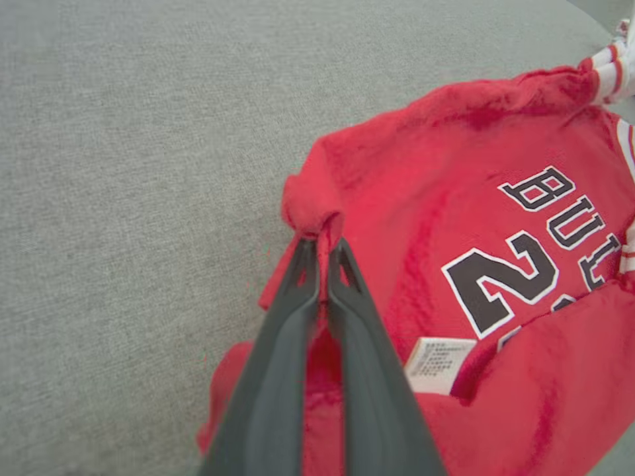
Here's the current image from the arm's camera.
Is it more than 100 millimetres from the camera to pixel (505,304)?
Yes.
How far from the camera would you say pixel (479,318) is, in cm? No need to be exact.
18
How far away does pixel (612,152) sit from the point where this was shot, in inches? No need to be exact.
11
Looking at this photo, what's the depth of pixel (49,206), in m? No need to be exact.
0.15
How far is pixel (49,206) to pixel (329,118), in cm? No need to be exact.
16
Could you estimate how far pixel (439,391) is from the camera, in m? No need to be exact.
0.15
